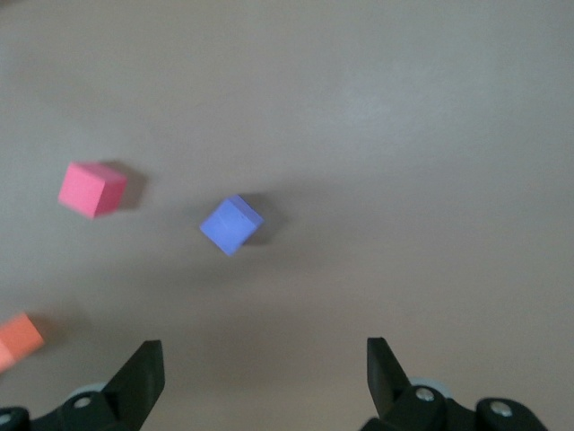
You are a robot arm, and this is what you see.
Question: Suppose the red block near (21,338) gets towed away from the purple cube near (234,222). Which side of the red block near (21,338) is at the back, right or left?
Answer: right

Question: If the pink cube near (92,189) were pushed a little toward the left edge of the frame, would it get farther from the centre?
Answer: yes

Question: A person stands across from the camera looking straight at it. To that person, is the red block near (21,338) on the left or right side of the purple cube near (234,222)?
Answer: right

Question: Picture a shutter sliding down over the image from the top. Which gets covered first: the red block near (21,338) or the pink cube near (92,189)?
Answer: the pink cube

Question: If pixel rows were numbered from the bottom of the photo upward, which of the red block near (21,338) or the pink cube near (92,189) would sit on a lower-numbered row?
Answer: the red block

